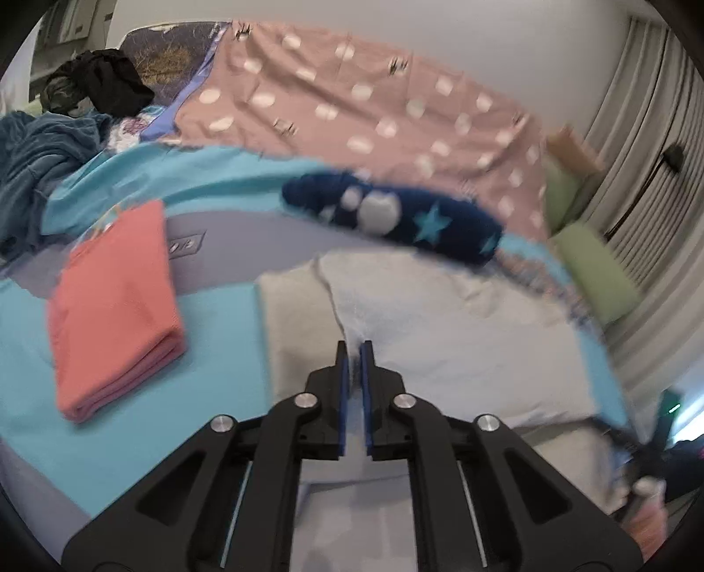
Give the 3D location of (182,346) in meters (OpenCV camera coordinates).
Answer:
(-0.142, 0.056, 0.188)

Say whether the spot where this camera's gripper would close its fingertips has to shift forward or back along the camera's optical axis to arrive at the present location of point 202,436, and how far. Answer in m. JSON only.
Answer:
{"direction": "back", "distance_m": 0.074}

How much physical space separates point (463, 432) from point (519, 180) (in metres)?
1.193

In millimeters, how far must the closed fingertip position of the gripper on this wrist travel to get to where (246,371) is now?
105

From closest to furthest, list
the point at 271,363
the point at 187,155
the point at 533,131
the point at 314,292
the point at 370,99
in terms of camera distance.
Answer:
the point at 271,363 < the point at 314,292 < the point at 187,155 < the point at 370,99 < the point at 533,131

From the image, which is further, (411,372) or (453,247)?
(453,247)

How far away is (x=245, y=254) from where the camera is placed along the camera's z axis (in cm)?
28.7

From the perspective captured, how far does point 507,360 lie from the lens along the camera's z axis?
259 millimetres

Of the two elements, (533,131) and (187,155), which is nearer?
(187,155)

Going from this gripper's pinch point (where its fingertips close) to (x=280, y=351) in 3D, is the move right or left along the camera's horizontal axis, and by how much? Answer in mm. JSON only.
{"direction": "left", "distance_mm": 52}

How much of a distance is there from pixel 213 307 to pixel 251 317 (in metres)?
0.043

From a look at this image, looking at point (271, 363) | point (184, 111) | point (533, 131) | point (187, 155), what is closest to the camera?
point (271, 363)

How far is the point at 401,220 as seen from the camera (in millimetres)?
381

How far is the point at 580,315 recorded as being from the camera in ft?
1.339

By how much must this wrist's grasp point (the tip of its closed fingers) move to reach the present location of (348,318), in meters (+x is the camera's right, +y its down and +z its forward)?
(-0.003, -0.002, 0.099)

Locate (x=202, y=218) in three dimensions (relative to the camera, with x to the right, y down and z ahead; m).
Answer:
(-0.211, -0.085, 0.332)

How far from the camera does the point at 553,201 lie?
1048 mm

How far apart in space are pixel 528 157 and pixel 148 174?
134.9cm

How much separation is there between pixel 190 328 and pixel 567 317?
0.544 meters

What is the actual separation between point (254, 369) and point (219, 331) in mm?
51

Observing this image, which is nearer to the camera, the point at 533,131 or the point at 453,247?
the point at 453,247

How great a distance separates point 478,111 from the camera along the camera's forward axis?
86.2cm

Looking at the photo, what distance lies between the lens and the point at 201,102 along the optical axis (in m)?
0.609

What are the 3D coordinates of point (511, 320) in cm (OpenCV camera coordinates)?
(21.2, 5.6, 31.5)

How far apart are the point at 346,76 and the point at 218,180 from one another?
0.655 m

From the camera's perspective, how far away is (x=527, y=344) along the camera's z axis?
28.8 cm

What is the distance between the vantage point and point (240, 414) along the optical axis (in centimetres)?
16.2
